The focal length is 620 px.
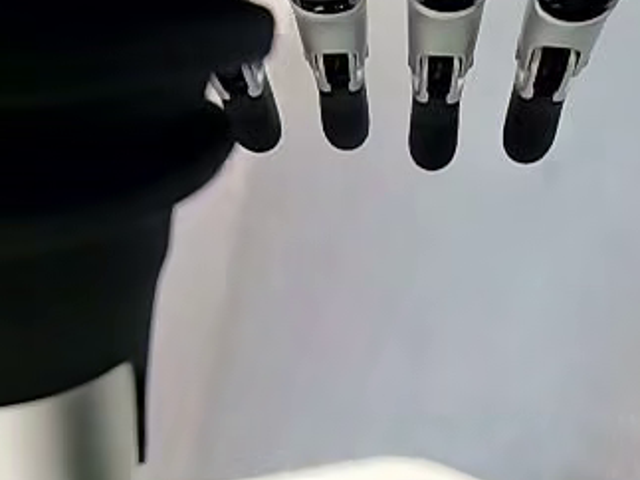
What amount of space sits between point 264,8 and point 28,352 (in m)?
0.044

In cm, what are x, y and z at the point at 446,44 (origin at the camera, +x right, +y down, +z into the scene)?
(3.1, -4.7, 15.3)

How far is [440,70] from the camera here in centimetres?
16.5

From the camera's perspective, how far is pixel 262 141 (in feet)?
0.552

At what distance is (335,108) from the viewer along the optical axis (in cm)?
17.7

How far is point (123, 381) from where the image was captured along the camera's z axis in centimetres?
7.9

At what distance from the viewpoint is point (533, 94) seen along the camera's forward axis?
0.165 m

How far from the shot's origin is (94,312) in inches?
2.72

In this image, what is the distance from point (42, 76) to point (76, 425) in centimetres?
4.1

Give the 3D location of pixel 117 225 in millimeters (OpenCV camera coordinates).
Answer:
(-19, -1, 63)

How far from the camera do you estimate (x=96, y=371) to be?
0.074 metres

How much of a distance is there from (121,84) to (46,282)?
21mm

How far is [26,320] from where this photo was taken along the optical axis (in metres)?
0.066

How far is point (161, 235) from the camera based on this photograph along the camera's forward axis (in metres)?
0.072

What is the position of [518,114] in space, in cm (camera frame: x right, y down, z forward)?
(5.6, -3.6, 17.6)
